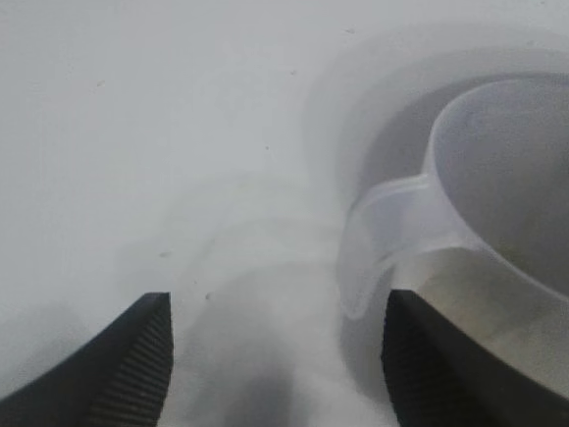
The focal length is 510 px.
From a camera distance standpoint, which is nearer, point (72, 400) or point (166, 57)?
point (72, 400)

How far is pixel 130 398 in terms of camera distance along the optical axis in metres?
0.094

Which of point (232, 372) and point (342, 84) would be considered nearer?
point (232, 372)

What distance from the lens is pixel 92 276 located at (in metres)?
0.189

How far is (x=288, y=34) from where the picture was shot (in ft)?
0.993

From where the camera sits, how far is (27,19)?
29.7 cm

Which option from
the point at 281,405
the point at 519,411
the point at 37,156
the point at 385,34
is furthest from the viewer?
the point at 385,34

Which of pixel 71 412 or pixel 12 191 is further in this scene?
pixel 12 191

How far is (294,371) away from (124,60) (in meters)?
0.196

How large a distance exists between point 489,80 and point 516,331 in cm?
16.3

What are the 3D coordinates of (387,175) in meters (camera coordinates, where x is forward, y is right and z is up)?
(0.227, 0.046, 0.017)

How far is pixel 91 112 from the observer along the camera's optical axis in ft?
0.816

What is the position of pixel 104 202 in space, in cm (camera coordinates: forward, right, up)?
(21.3, -7.5, 0.5)

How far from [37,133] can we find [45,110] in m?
0.017

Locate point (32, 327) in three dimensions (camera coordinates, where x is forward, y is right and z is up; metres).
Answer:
(0.175, -0.086, -0.039)

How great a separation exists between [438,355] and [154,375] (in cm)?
5.8

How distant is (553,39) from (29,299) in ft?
1.044

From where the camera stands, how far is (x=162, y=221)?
20.8 cm

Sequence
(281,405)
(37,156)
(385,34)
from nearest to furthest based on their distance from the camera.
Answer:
(281,405) < (37,156) < (385,34)

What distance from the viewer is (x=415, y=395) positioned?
10.2 cm

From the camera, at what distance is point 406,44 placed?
0.302 m

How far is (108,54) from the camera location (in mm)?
279

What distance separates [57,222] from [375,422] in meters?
0.142
